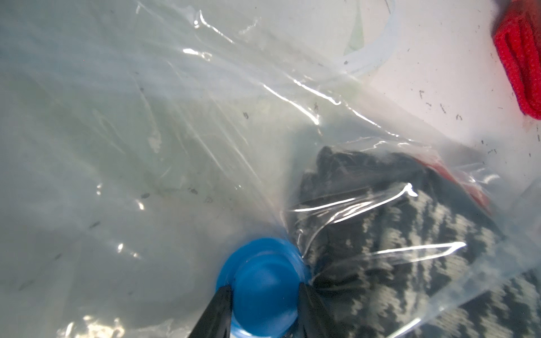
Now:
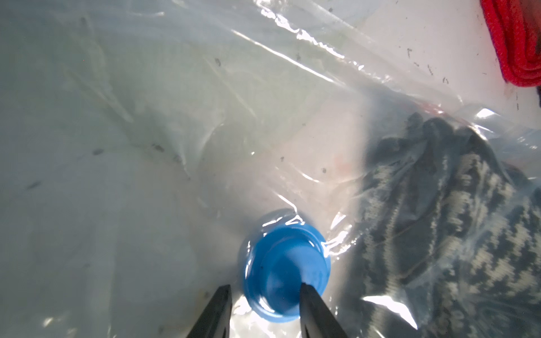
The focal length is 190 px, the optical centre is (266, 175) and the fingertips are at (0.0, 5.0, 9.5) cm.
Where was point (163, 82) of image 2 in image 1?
[200, 135]
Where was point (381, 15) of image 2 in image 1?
[393, 62]
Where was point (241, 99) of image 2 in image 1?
[265, 146]
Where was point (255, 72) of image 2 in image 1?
[277, 121]
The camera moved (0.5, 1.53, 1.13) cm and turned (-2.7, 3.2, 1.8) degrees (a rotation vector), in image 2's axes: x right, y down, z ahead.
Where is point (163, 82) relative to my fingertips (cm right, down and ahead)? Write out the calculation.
Match in image 1: (200, 135)
Lens distortion: small
With the camera's turn undone = (200, 135) rotated by (2.7, -3.2, -1.8) degrees = (186, 127)
Parallax in y = 127 − 82 = 45 px
Pixels from centre = 127 − 175 = -48 px
Depth = (focal length × move down − pixels from centre × move ahead) ÷ parallax = (190 × 1.53 − (-48) × 1.13) ÷ 45 = (290.7 − (-54.24)) ÷ 45 = 344.94 ÷ 45 = 7.7 cm
Right of the camera ≈ -4.2 cm
Down from the camera ≈ -3.5 cm
From the fingertips = (right, down, depth) − fingertips = (-4.2, -3.5, 7.7) − (0.0, 5.0, 9.5) = (-4.2, -8.5, -1.8) cm
Between the fingers? no
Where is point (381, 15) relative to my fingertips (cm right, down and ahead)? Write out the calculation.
Match in image 1: (393, 62)
Lens distortion: small
With the camera's turn undone = (393, 62) rotated by (2.7, -3.2, -1.8) degrees = (378, 50)
Parallax in y = 50 − 15 = 35 px
Pixels from centre = 50 − 175 = -125 px
Depth = (focal length × move down − pixels from centre × move ahead) ÷ parallax = (190 × 1.53 − (-125) × 1.13) ÷ 35 = (290.7 − (-141.25)) ÷ 35 = 431.95 ÷ 35 = 12.3 cm
Right of the camera ≈ 7.5 cm
Down from the camera ≈ -9.7 cm
From the fingertips = (right, down, depth) − fingertips = (7.5, -9.7, 12.3) − (0.0, 5.0, 9.5) = (7.5, -14.7, 2.8) cm
Between the fingers? no
